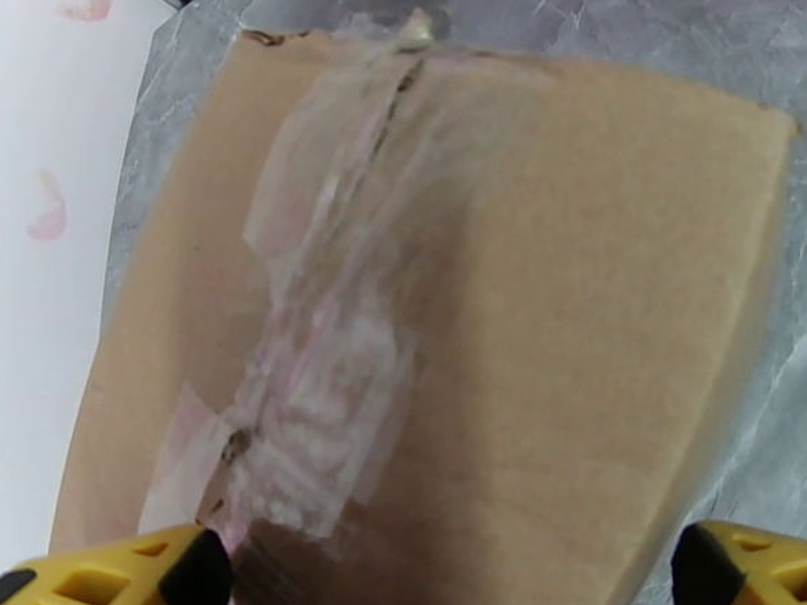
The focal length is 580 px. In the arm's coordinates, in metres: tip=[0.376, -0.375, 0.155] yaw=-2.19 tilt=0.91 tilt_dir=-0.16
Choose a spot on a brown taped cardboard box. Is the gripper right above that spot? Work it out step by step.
Brown taped cardboard box: pixel (451, 589)
Spot straight below the gripper: (469, 558)
Offset right in the picture: about 0.005 m (as if seen from straight overhead; perspective puts the point's pixel left of the landing spot)
Offset up in the picture: about -0.002 m
Picture right, in the arm's axes = (cos(yaw), sin(yaw)) = (cos(-2.19), sin(-2.19)) = (-0.580, -0.814)
Picture up, in the arm's axes = (-sin(yaw), cos(yaw)) = (0.814, -0.580)
Move = offset right * picture right + offset up * picture up = 0.005 * (-0.580, -0.814) + (-0.002) * (0.814, -0.580) = (-0.005, -0.003) m
Goal = tip + move = (0.376, -0.375) + (-0.005, -0.003) = (0.371, -0.378) m
Length of the move = sqrt((-0.005)^2 + (-0.003)^2) = 0.006 m
Lined up (within 0.02 m)? 0.006 < 0.02, so yes
